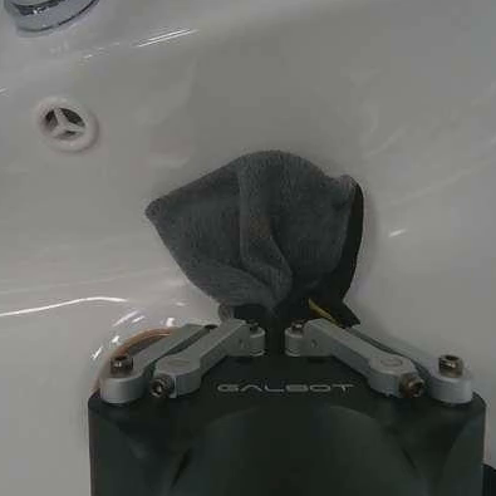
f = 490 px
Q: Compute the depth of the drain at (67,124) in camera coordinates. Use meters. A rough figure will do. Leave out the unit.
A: 0.21
